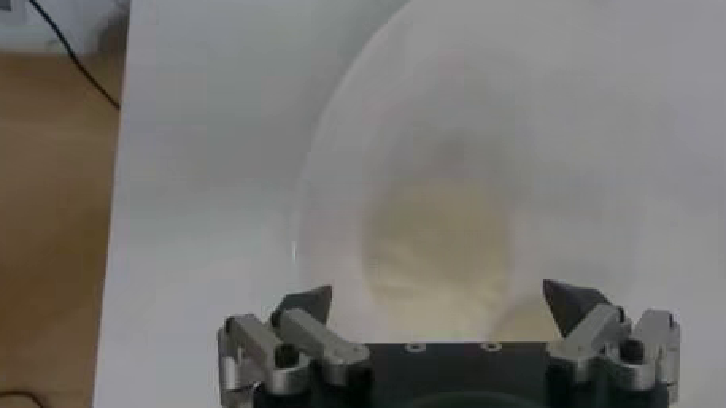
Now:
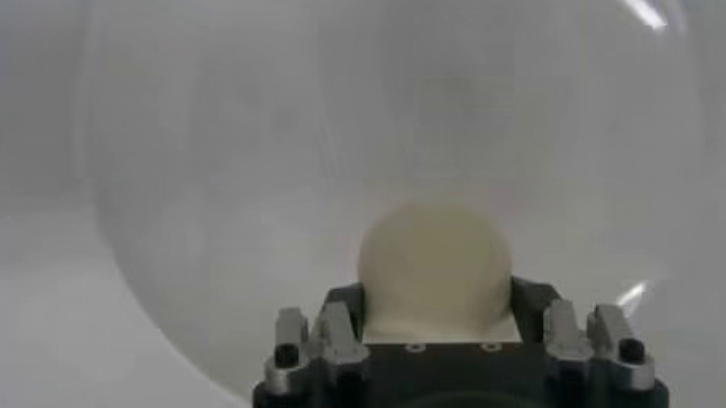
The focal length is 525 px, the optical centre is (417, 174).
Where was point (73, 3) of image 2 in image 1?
[304, 75]
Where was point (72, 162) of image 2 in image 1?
[271, 213]
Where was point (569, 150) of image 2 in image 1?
[711, 276]
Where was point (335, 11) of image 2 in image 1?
[528, 117]
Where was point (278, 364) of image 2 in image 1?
on the gripper
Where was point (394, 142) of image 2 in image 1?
[555, 242]
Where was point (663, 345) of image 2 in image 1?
out of view
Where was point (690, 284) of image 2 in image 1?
out of view
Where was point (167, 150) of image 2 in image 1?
[360, 219]
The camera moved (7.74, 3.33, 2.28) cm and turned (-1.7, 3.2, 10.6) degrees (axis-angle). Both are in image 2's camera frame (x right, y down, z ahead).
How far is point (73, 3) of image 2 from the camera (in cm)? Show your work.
In image 1: (304, 75)
Lens distortion: small
Without the rotation = (304, 75) rotated by (1.7, -3.2, -10.6) degrees = (254, 83)
Disparity in x = 254 − 73 = 181 px
Pixels from centre = 254 − 417 = -163 px
Depth = (focal length × move right − pixels from centre × move ahead) ÷ disparity = (525 × 7.74 − (-163) × 2.28) ÷ 181 = (4063.5 − (-371.64)) ÷ 181 = 4435.14 ÷ 181 = 24.5 cm
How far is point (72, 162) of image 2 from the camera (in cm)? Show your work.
In image 1: (271, 213)
Lens distortion: small
Without the rotation = (271, 213) rotated by (1.7, -3.2, -10.6) degrees = (248, 227)
Disparity in x = 248 − 72 = 176 px
Pixels from centre = 248 − 417 = -169 px
Depth = (focal length × move right − pixels from centre × move ahead) ÷ disparity = (525 × 7.74 − (-169) × 2.28) ÷ 176 = (4063.5 − (-385.32)) ÷ 176 = 4448.82 ÷ 176 = 25.3 cm
